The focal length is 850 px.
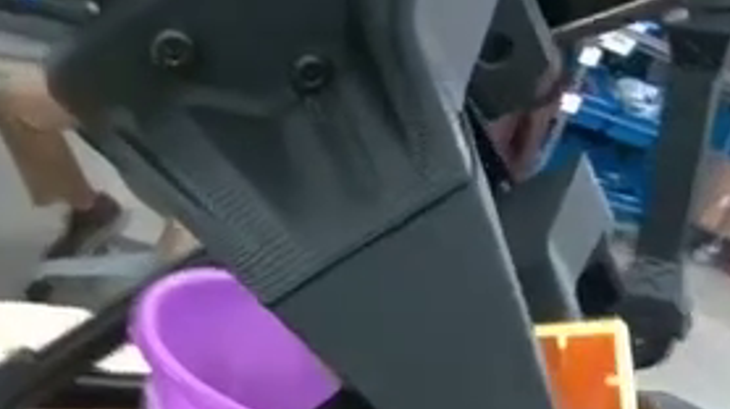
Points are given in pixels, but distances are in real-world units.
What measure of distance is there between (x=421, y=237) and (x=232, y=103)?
31 millimetres

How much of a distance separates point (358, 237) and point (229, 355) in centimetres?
37.6

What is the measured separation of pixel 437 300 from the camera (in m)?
0.094

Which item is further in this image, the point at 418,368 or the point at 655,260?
the point at 655,260

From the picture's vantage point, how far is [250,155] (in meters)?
0.107

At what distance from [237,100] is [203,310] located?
34.8 centimetres

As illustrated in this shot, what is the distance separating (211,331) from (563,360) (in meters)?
0.371

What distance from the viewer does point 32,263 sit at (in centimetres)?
252.0

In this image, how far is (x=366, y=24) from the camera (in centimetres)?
10.5

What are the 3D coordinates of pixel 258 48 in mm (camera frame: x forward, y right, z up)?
(107, -13, 19)

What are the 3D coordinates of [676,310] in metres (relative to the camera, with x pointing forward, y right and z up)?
(0.612, 0.232, -0.079)

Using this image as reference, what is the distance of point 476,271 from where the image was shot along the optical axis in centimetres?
9.3

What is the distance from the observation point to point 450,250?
95 millimetres

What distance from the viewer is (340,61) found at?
106 millimetres

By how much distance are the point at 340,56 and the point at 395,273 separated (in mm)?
28

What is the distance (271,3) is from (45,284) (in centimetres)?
247.3

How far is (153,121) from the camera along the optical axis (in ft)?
0.361

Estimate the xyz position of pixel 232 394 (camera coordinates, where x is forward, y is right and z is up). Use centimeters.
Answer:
(46.2, -7.2, -10.4)

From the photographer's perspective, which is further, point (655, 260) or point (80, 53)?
point (655, 260)

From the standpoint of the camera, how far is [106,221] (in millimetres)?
2539
